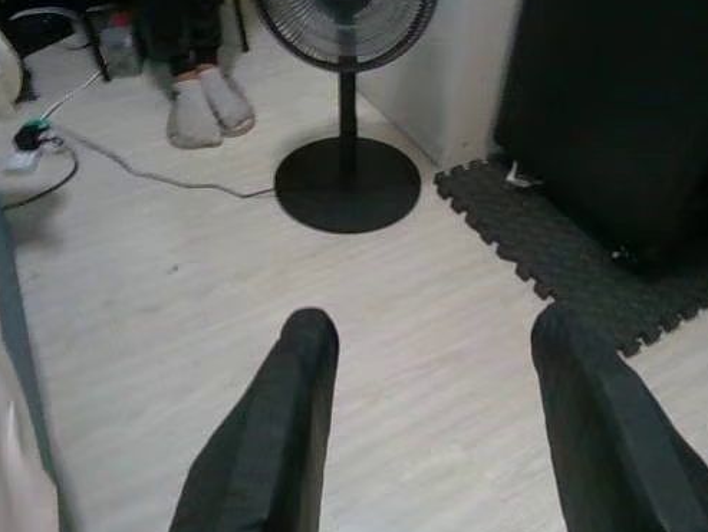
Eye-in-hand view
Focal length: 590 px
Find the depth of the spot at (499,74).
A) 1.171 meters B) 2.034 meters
A

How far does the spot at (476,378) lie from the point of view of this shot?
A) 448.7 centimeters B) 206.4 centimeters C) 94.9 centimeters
C

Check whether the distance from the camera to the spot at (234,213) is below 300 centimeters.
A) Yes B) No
A

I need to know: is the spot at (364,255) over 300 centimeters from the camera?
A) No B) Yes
A

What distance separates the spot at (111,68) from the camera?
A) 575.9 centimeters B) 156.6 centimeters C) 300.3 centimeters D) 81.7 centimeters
B

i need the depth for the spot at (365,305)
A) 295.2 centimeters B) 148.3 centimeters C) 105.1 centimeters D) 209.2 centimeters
C

